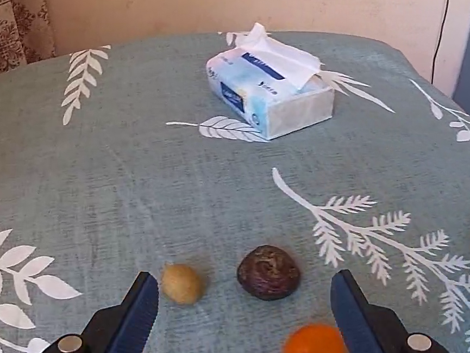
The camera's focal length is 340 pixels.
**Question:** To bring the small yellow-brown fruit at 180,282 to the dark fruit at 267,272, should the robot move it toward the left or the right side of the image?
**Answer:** Right.

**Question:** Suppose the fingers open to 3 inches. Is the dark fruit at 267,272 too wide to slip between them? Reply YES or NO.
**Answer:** NO.

